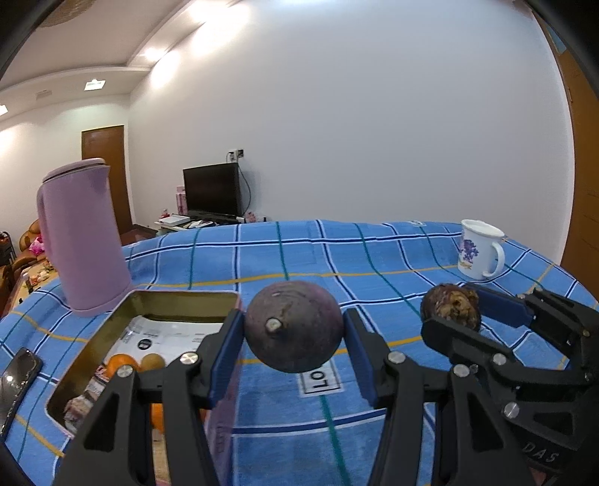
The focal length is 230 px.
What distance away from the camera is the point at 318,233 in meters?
0.421

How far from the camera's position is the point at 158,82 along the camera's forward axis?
2075mm

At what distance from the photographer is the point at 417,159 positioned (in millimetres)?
1088

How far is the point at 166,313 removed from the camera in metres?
0.250

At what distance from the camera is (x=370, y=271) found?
37.1 centimetres

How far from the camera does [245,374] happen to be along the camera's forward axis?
192mm

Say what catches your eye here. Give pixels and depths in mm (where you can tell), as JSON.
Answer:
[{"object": "brown wooden door", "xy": [117, 163], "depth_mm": 2982}, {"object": "black monitor", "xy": [211, 191], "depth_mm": 1874}, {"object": "short pale stem stub", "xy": [274, 325], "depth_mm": 93}, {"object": "open rectangular gold-lined metal tin", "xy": [179, 299], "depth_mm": 244}, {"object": "dark phone", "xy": [19, 377]}, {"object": "yellowish round fruit", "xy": [152, 362], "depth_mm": 166}]

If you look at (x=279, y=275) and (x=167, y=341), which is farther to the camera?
(x=279, y=275)

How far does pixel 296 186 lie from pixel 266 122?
56.7cm

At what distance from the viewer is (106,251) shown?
263mm

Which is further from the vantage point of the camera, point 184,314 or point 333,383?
point 184,314

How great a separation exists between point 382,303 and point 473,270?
0.752 feet

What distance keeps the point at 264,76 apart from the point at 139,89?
2.910 m

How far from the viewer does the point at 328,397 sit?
165 mm

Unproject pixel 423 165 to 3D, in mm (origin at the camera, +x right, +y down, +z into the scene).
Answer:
(745, -515, 1083)

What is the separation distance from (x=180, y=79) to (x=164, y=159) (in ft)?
3.474

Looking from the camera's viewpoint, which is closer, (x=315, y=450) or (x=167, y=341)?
(x=315, y=450)

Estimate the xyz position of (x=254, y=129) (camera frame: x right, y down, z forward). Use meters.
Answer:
(-0.301, -0.998, 1.596)
